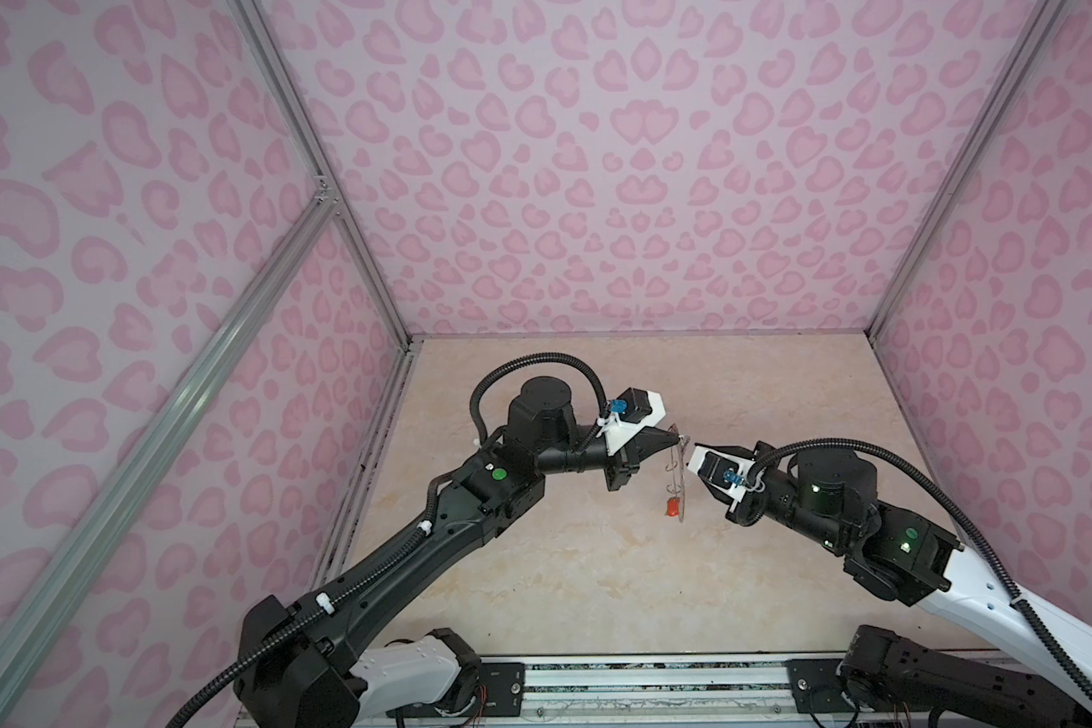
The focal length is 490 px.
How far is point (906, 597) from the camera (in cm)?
49.3
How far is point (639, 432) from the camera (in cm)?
56.9
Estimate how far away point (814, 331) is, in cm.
125.6
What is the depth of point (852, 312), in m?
1.216
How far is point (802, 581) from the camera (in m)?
0.855
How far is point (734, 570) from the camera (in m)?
0.870
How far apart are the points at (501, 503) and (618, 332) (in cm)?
79.7
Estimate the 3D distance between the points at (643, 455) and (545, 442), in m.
0.151
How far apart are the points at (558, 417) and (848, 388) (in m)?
0.838
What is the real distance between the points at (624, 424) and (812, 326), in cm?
87.5
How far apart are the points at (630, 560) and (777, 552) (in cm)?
26.7
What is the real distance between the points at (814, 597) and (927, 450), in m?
0.460
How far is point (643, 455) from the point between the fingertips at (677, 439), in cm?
5.1
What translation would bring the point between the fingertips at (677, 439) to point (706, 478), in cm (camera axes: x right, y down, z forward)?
3.2, 4.4, -3.7
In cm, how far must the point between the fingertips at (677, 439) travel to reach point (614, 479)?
11.1
